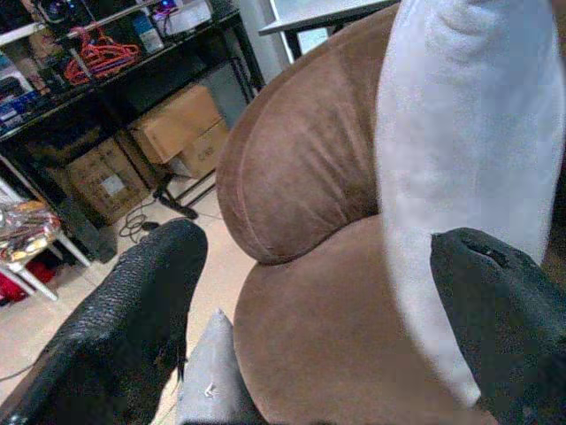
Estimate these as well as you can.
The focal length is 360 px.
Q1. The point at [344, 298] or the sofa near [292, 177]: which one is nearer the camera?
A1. The point at [344, 298]

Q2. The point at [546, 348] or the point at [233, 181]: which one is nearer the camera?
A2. The point at [546, 348]

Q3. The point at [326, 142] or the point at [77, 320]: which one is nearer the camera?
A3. The point at [77, 320]

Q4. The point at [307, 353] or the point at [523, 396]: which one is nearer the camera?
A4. The point at [523, 396]

